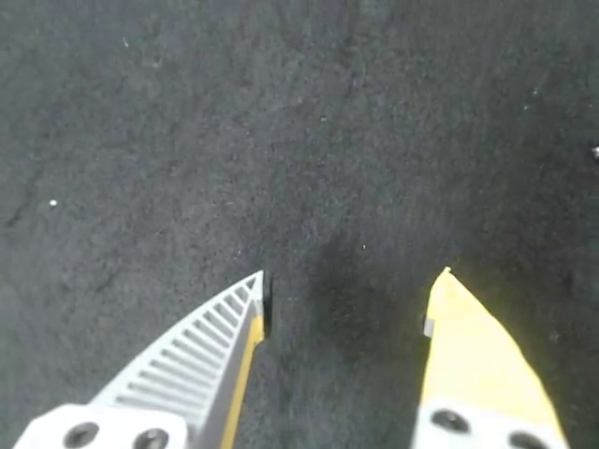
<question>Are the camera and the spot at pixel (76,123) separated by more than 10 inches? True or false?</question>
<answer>false</answer>
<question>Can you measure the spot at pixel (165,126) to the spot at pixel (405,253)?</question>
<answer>3.8 inches</answer>
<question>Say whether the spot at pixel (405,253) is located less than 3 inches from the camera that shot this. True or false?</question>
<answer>false</answer>
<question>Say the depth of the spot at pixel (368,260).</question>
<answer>6.0 inches</answer>
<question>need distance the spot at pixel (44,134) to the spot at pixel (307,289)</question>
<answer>4.4 inches</answer>
